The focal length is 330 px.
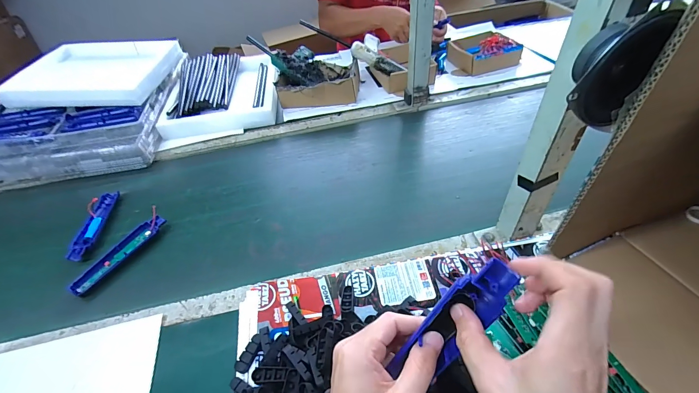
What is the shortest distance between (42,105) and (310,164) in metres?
0.767

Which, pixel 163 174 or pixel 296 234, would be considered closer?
pixel 296 234

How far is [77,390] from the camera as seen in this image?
0.419 metres

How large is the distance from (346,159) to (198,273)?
378mm

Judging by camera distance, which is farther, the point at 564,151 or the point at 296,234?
the point at 296,234

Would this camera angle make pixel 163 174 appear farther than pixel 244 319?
Yes

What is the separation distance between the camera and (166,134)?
0.824 metres

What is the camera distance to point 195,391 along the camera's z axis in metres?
0.411

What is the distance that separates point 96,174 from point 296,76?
538mm

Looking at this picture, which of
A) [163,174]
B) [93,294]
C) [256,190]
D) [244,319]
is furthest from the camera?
[163,174]

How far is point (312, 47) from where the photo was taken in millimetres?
1729

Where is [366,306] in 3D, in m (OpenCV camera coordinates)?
(0.024, 0.157, 0.467)

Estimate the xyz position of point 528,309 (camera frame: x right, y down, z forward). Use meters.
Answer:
(0.134, 0.085, 0.246)

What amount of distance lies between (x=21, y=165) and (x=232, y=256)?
56.1 cm

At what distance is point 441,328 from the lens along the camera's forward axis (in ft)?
0.881

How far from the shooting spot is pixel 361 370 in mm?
244

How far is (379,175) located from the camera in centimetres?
69.0

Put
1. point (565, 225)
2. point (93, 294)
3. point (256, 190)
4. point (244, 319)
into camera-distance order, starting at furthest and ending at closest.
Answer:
point (256, 190)
point (93, 294)
point (244, 319)
point (565, 225)

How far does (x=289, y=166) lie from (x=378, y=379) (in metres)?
0.567

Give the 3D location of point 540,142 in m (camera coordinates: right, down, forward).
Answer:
(0.236, -0.067, 0.404)

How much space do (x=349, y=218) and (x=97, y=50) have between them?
3.345 feet

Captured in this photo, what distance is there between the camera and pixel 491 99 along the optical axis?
2.828ft

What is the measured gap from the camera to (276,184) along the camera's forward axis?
0.702m
